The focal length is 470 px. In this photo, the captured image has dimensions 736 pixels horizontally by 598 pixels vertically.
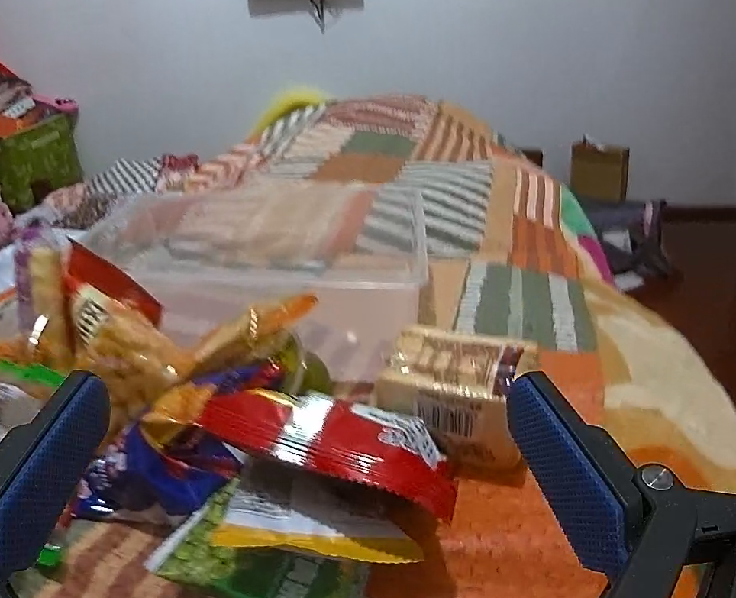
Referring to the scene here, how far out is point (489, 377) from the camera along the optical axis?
204 mm

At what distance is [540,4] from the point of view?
1.383 meters

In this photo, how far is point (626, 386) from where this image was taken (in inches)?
9.82

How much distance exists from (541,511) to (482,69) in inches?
65.58

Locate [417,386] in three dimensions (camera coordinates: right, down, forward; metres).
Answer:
(0.023, 0.039, 0.211)

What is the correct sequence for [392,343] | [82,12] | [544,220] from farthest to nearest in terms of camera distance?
[82,12] → [544,220] → [392,343]

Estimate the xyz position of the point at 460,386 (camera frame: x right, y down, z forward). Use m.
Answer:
(0.041, 0.039, 0.204)

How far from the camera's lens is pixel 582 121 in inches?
63.87

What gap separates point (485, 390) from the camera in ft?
0.650

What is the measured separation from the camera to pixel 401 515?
0.528ft

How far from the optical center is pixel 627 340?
11.77 inches

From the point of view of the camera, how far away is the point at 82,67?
150.0 cm

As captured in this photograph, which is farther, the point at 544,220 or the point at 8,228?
the point at 8,228

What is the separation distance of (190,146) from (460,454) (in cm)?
179.7

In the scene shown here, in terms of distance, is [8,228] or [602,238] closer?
[8,228]

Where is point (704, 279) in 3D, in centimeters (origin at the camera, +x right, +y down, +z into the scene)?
(130.0, -3.2, 147.5)

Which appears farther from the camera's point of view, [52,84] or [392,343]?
[52,84]

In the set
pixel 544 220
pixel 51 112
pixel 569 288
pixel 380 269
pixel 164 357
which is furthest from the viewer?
pixel 51 112

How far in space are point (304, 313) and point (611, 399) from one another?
179 mm

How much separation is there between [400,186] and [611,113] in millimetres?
1535

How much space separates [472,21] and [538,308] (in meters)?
1.492

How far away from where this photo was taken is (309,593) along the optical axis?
14.9 centimetres

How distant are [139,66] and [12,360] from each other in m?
1.747
